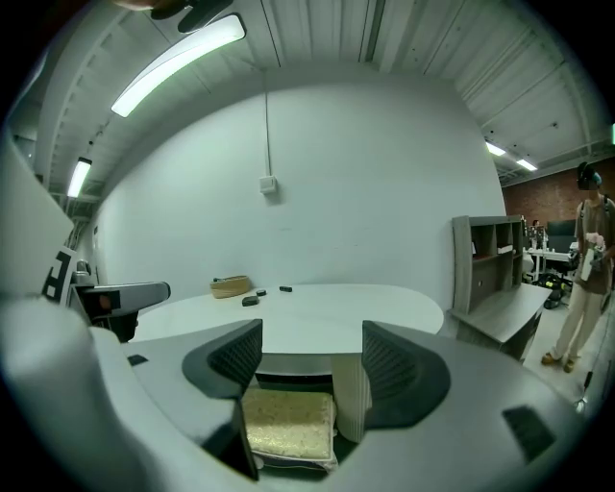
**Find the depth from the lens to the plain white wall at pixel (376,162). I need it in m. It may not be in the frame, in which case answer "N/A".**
Approximately 0.744 m

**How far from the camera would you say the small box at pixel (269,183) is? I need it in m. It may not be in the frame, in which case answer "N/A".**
Approximately 0.760 m

